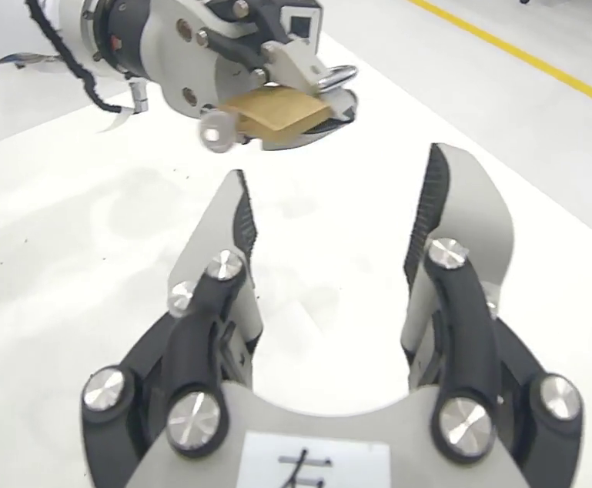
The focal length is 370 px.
How far is the spot at (566, 299) located from the spot at (399, 256)? [centimetres] 16.6
Work out how far the spot at (566, 13) is from the camera's viewpoint. [centimetres] 205.5
Report the depth value at the spot at (566, 299). [centimetres] 35.5
distance camera the spot at (401, 221)
[centimetres] 41.1
Which of the spot at (88, 359) and the spot at (51, 201) is at the greater distance from the camera? spot at (51, 201)
